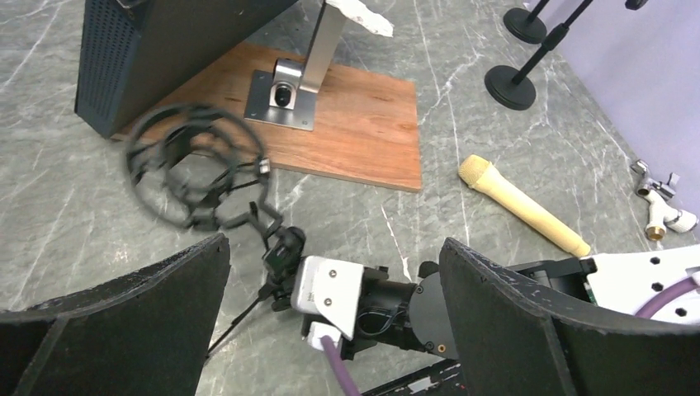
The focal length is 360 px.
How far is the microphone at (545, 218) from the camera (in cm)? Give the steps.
Physical span ≈ 23.5 cm
Opposite edges: (462, 163), (590, 249)
Span in pixels = √((590 − 462)² + (249 − 163)²) = 154 px
Distance from the camera = focal length × physical span ÷ span in pixels = 360 × 23.5 ÷ 154 = 54.9 cm
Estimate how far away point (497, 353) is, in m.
0.092
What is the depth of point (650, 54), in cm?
71.1
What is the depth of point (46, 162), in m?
0.420
